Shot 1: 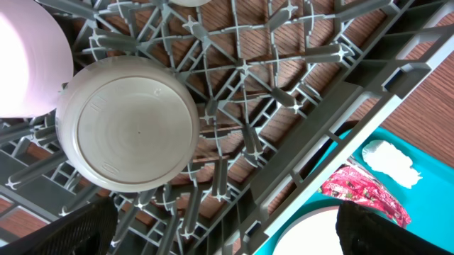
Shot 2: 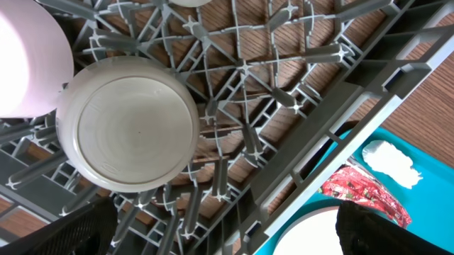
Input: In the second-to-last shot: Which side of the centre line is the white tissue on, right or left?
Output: Right
